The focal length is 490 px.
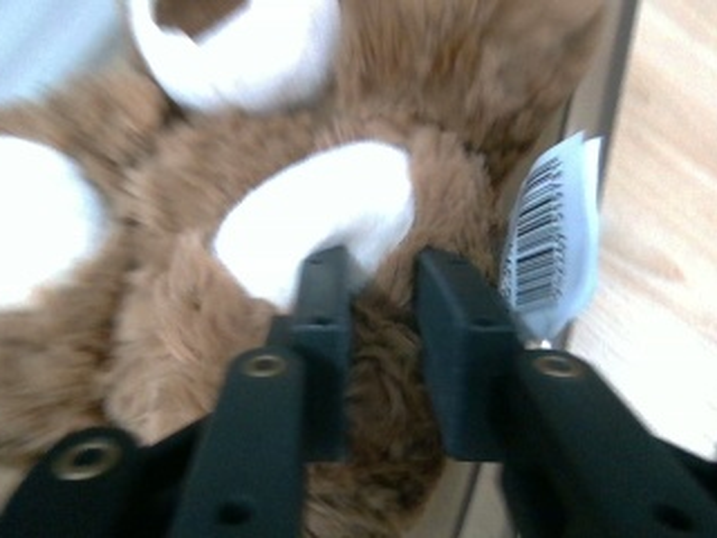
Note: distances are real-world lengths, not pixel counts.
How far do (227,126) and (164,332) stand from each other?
0.058 m

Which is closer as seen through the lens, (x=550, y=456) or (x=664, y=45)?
(x=550, y=456)

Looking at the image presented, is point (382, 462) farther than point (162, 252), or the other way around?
point (162, 252)

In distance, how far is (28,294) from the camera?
0.120 m

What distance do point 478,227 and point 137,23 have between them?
3.96 inches

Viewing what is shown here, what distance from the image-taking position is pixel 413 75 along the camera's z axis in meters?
0.132

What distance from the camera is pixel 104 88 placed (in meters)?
0.130

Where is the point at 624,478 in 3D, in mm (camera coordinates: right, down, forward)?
(28, 22, 53)

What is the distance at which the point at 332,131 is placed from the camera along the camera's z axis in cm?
13.2

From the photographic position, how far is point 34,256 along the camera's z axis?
0.388 ft

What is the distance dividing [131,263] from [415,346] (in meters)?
0.078

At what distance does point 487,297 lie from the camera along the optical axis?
88 millimetres

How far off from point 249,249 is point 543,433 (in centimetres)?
7.1

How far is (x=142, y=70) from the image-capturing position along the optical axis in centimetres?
13.2

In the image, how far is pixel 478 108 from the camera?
0.134 m

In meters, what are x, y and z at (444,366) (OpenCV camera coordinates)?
(0.015, 0.017, 0.085)

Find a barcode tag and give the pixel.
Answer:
(547, 236)

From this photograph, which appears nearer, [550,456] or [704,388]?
[550,456]
